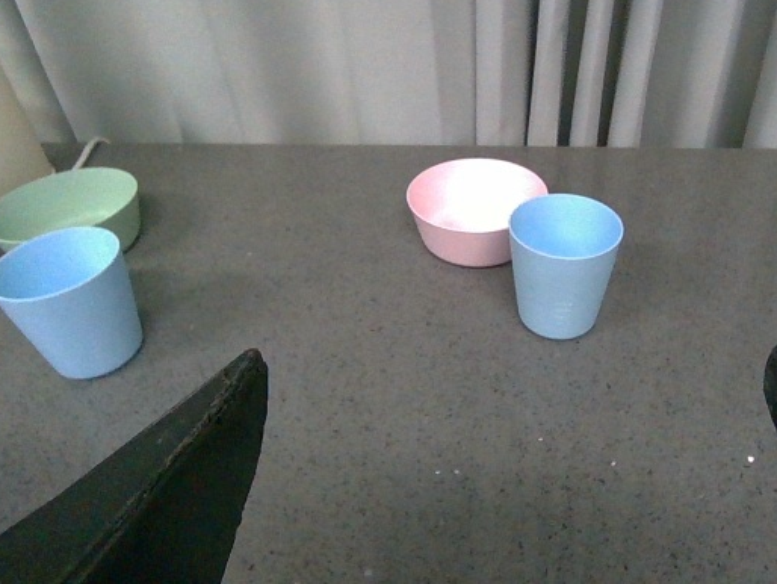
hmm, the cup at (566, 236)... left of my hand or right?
right
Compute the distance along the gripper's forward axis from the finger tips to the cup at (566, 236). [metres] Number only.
0.303
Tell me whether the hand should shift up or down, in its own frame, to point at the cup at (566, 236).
down
